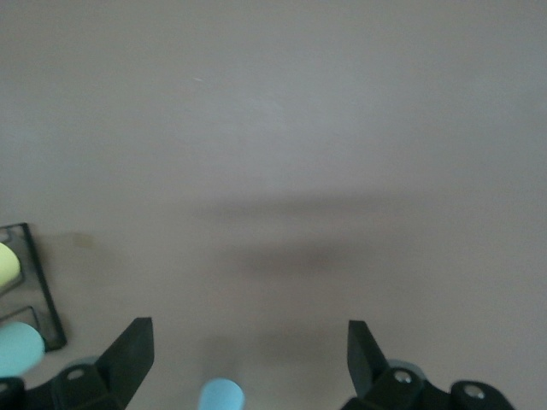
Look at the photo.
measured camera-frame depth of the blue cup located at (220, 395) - 0.540 m
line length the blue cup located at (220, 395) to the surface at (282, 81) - 0.512 m
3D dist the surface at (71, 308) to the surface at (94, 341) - 0.070 m
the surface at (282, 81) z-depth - 0.498 m
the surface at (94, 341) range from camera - 0.576 m
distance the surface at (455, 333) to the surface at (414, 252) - 0.162 m
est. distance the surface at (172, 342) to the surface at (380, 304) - 0.363 m
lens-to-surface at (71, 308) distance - 0.567 m
